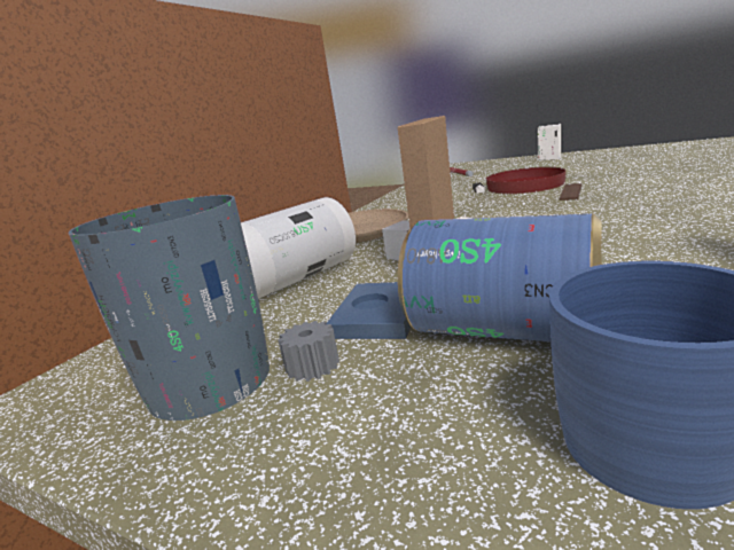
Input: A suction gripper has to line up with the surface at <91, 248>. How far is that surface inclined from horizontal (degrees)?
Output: 90
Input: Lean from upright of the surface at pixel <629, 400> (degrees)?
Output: 2
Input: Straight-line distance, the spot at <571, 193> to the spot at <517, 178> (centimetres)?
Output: 17
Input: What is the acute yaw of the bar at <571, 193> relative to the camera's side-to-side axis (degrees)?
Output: 63
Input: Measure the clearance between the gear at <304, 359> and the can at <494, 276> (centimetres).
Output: 4
